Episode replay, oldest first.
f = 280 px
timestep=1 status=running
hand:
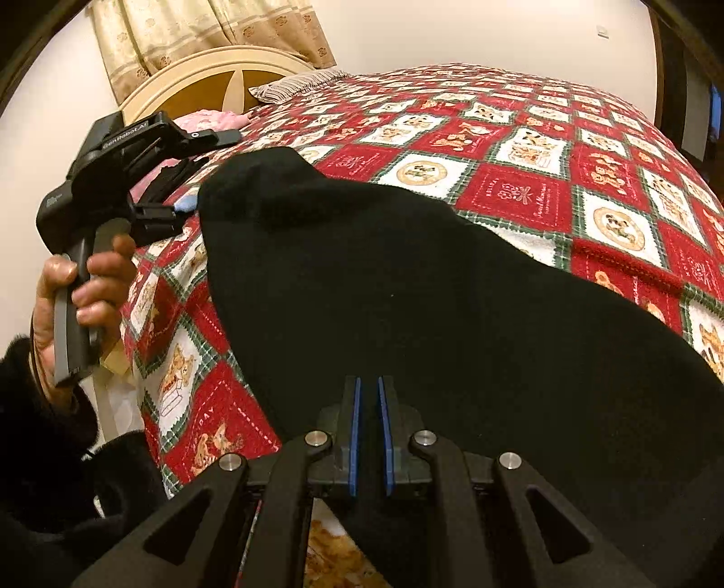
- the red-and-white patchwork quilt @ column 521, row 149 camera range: 244 millimeters
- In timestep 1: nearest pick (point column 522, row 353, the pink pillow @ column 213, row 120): point column 522, row 353
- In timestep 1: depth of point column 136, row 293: 308 millimeters
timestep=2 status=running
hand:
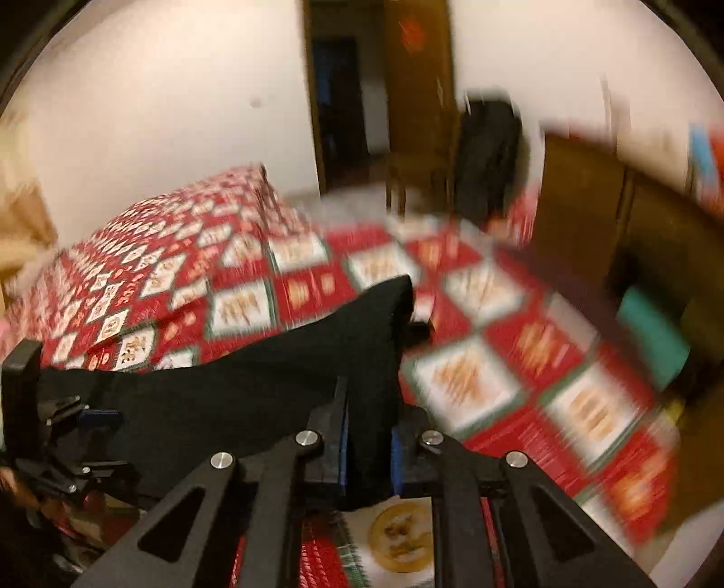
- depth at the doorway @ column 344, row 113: 3193 millimeters
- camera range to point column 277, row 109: 1796 millimeters
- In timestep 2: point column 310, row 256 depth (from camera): 395 millimeters
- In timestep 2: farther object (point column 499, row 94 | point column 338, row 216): point column 338, row 216
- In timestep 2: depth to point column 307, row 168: 2240 millimeters
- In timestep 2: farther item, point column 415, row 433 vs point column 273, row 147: point column 273, row 147
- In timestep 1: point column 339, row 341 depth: 136 millimeters
